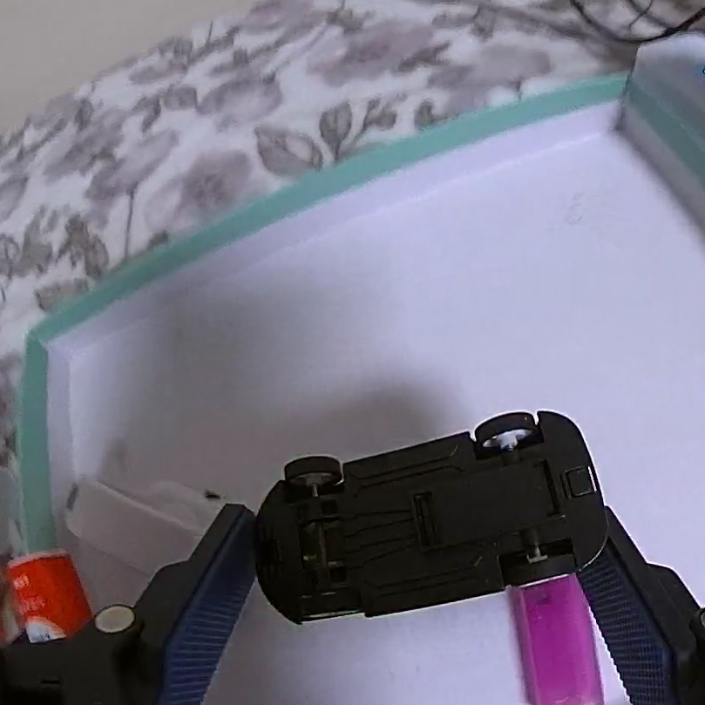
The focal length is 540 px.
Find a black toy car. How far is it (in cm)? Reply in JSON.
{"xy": [461, 516], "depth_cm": 9.8}
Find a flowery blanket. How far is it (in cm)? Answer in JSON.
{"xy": [248, 103], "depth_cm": 26.9}
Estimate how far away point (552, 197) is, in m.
0.202
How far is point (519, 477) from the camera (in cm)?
9.9
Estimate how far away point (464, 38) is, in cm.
25.8
